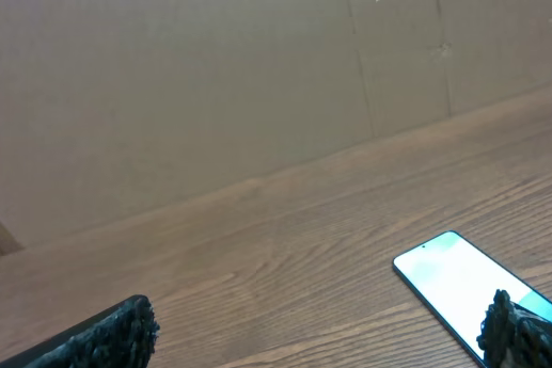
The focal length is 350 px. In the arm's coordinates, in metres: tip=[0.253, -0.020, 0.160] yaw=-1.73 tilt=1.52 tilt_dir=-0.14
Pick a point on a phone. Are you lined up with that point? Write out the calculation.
Phone: pixel (451, 273)
Going straight down, the gripper lands: below the image
Error right in the image ≈ 0.075 m
Error up in the image ≈ 0.169 m
Image right, in the arm's axes = (cos(yaw), sin(yaw)) = (cos(-1.73), sin(-1.73)) = (-0.159, -0.987)
Image up, in the arm's axes = (-sin(yaw), cos(yaw)) = (0.987, -0.159)
Move = error right × image right + error up × image up = 0.075 × (-0.159, -0.987) + 0.169 × (0.987, -0.159) = (0.155, -0.101) m
Target = tip + move = (0.253, -0.020) + (0.155, -0.101) = (0.408, -0.121) m
Distance to move = √(0.155² + (-0.101)²) = 0.185 m
Lined up (within 0.02 m)? 0.185 ≥ 0.02, so no
